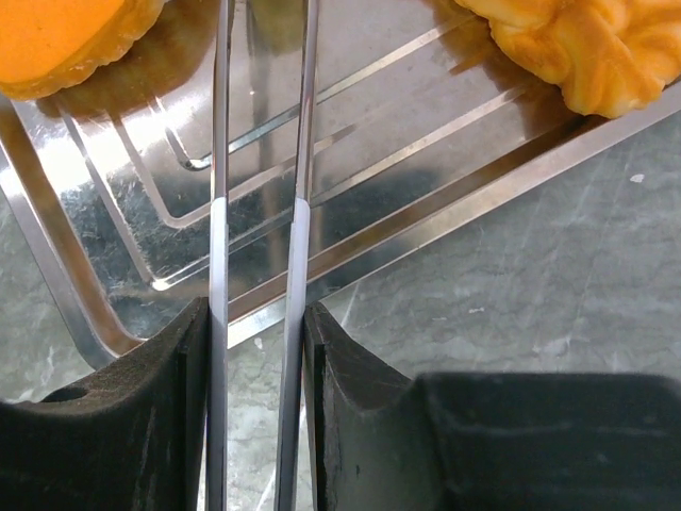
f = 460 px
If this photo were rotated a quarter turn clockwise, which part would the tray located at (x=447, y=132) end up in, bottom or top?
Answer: Bottom.
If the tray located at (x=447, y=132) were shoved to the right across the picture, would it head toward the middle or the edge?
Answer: The edge.
